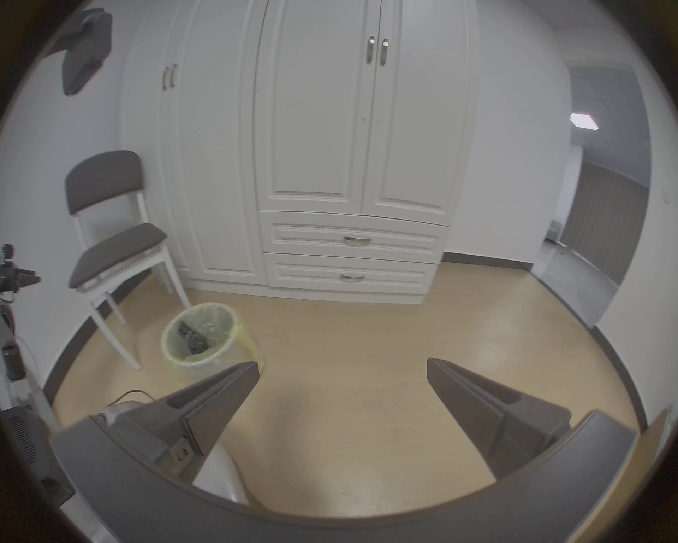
Is the spot at [356, 371] or is the spot at [280, 401] the farther one from the camera?

The spot at [356, 371] is the more distant one.

For this image, determine the depth of the spot at [262, 250].

I'd say 75.5 cm.

Give the range difference of the spot at [372, 261] relative to the spot at [329, 203].

Looks like 13.0 cm.

